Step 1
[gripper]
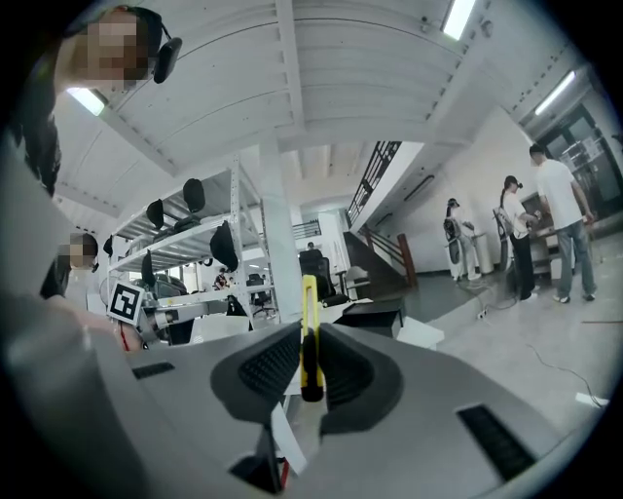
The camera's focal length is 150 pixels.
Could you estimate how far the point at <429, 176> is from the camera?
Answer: About 2.55 m.
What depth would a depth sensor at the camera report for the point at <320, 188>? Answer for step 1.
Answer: About 7.09 m.
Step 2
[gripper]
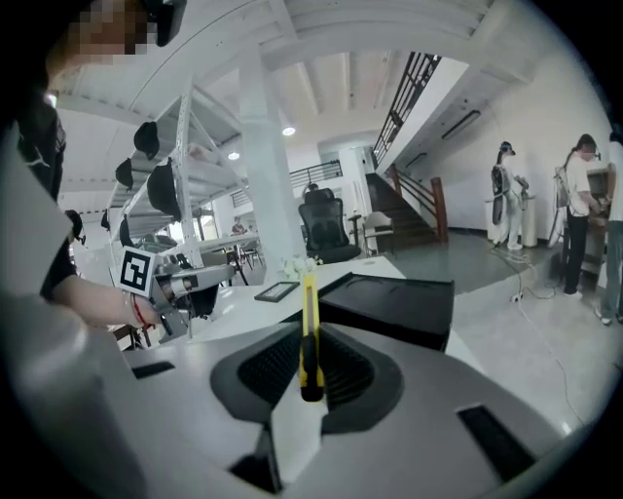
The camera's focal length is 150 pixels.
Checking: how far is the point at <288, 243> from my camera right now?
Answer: About 0.86 m.
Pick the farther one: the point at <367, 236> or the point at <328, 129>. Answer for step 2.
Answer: The point at <328, 129>.
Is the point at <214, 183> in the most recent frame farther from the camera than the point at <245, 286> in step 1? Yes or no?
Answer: Yes.
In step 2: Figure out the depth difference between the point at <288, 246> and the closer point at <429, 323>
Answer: About 0.71 m.
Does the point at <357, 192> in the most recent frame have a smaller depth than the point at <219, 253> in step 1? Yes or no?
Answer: No.
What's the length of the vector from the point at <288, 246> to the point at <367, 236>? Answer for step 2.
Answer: About 1.73 m.
